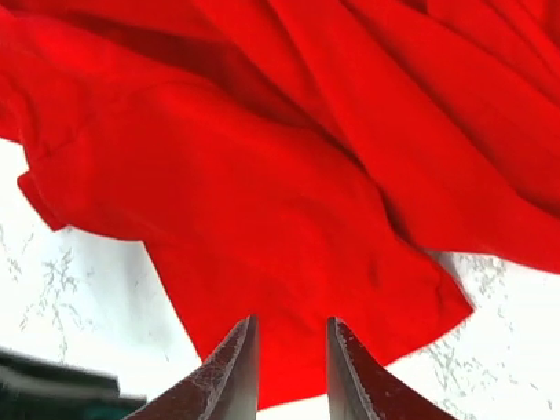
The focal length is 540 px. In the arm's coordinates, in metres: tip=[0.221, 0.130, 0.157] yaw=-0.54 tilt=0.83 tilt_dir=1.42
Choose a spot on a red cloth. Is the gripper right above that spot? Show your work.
Red cloth: pixel (317, 114)
Going straight down, the gripper lands at: (396, 269)
Error right in the picture ≈ -0.041 m
Error up in the picture ≈ 0.079 m
Picture right, in the arm's axes = (cos(yaw), sin(yaw)) = (cos(-0.54), sin(-0.54)) = (0.858, -0.514)
Picture up, in the arm's axes = (-sin(yaw), cos(yaw)) = (0.514, 0.858)
Move = error right × picture right + error up × picture up = -0.041 × (0.858, -0.514) + 0.079 × (0.514, 0.858) = (0.005, 0.089) m
Target = tip + move = (0.221, 0.130) + (0.005, 0.089) = (0.226, 0.219) m
Length of the move = √(0.005² + 0.089²) = 0.089 m
Lined up (within 0.02 m)? 0.089 ≥ 0.02, so no
